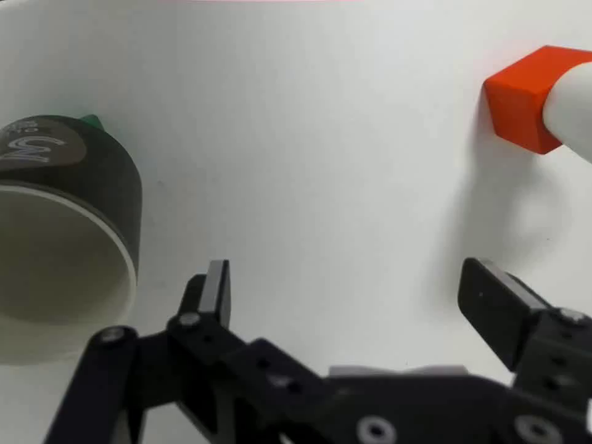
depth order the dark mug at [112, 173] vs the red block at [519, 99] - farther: red block
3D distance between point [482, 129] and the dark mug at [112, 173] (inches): 10.9
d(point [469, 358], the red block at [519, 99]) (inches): 11.7
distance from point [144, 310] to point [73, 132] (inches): 7.2
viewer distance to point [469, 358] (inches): 18.9
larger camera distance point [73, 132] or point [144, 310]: point [144, 310]
